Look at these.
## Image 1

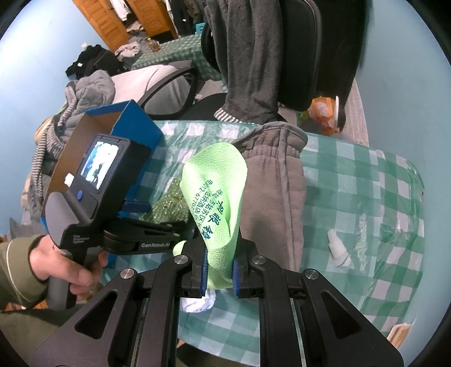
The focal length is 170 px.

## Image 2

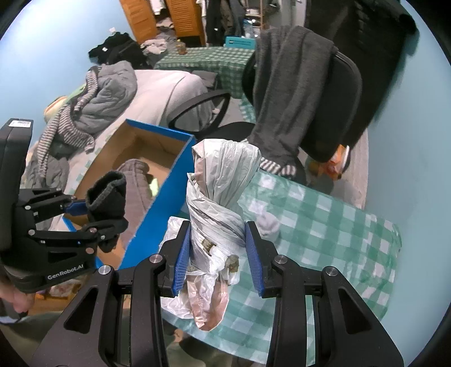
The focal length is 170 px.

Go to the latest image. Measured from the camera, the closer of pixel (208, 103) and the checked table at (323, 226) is the checked table at (323, 226).
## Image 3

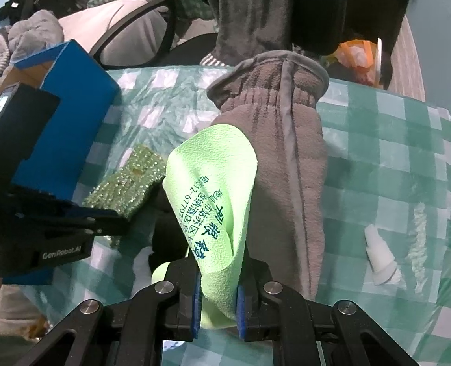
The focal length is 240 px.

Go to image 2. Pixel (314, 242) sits thirty centimetres from the camera.
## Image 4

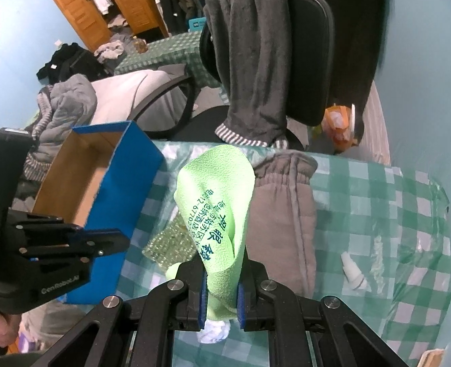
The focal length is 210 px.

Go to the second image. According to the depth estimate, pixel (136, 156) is forty-six centimetres from the camera.
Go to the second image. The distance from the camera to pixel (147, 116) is ninety-five centimetres.
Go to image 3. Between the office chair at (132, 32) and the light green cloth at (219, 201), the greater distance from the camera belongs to the office chair.
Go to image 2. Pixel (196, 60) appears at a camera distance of one hundred thirty-six centimetres.
